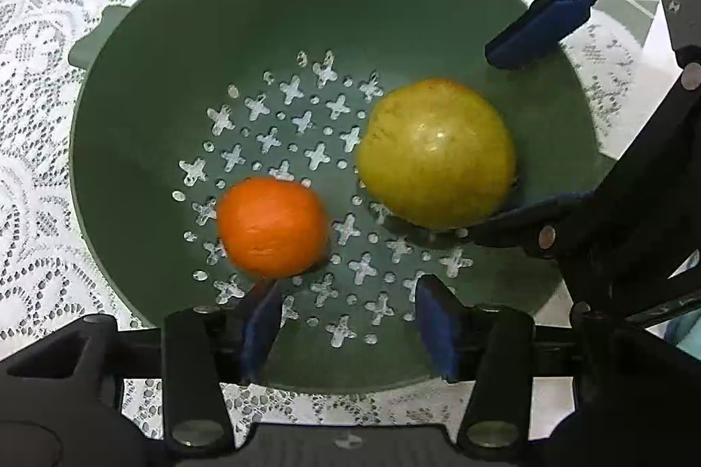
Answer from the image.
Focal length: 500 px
dist the large yellow-green pear-shaped fruit at pixel column 436, row 158 to the small bright orange mandarin at pixel column 272, row 224 in centimetres? No need to be exact. approx 7 cm
Is the large yellow-green pear-shaped fruit at pixel column 436, row 158 small enough across to fit a 3 cm opening? No
please estimate depth for the green colander
I need it in centimetres. No need to be exact. It's roughly 26 cm from the lens.
